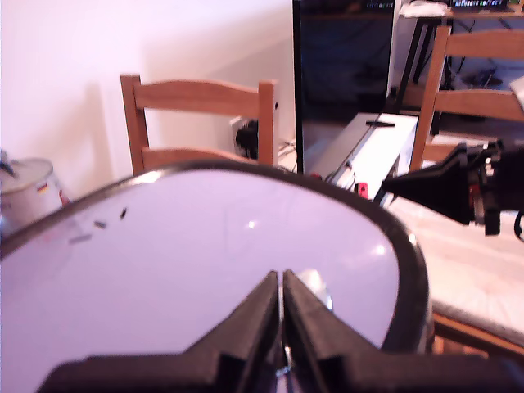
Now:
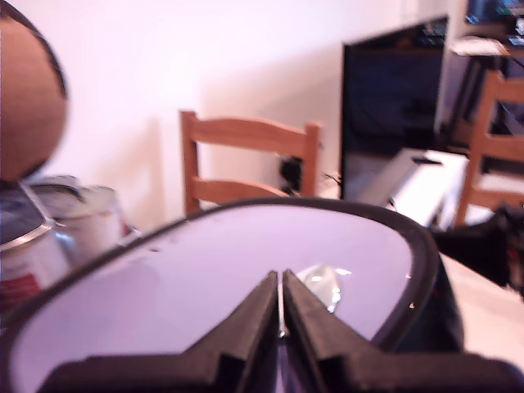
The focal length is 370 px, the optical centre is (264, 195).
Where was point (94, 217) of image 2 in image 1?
[28, 191]
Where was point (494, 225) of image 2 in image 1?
[454, 163]
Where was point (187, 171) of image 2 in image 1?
[134, 141]
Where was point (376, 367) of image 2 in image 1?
on the gripper
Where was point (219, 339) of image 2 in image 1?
on the gripper
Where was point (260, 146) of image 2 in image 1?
[213, 109]
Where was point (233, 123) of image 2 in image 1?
[181, 85]
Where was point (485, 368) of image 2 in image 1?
on the gripper
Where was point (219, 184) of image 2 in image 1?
[171, 153]
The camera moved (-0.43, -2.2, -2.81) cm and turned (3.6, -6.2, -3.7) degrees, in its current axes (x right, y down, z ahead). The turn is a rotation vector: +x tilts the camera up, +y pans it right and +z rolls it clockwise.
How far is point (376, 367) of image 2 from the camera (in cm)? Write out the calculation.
In image 1: it moves with the camera, so can't triangulate
Depth by eye ~ 5.4 cm
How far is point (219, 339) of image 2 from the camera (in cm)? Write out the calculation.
In image 1: it moves with the camera, so can't triangulate
Depth by eye ~ 8.5 cm
